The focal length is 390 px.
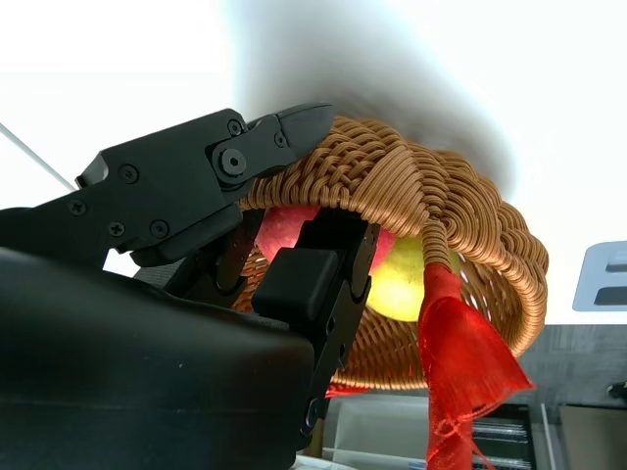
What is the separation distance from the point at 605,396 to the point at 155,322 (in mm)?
3072

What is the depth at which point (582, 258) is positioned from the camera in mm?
284

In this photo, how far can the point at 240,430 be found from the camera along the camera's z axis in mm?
72

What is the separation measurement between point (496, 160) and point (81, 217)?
21.8 centimetres

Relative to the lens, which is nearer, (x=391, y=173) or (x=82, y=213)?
(x=82, y=213)

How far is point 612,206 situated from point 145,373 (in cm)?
28.3

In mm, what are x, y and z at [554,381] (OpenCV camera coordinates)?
(1428, 862, 2295)

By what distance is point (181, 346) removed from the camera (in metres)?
0.06

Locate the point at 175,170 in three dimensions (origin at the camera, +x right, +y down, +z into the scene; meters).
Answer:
(-0.031, -0.015, 0.084)

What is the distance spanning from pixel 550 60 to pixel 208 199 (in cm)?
17.4

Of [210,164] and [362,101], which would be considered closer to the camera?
[210,164]

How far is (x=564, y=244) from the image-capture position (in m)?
0.28

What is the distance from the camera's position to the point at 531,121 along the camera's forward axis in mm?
202

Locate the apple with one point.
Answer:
(407,284)

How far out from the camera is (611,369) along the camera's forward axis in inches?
80.72

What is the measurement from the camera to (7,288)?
0.05 meters

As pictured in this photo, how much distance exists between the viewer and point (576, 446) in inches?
94.05
